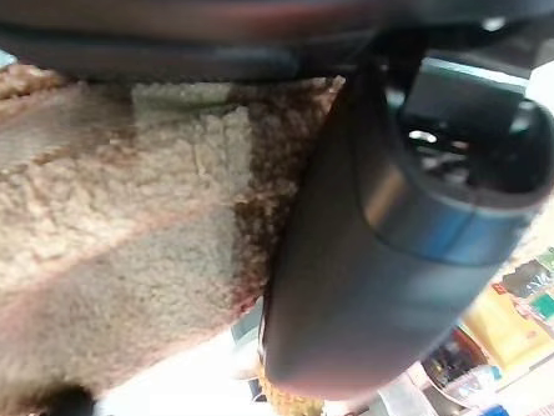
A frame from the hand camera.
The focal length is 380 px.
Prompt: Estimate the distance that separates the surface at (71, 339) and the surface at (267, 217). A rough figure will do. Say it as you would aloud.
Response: fifty millimetres

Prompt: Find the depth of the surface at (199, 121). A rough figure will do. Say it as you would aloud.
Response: sixty-eight millimetres

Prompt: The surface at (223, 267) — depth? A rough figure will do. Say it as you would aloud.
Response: seventy-nine millimetres

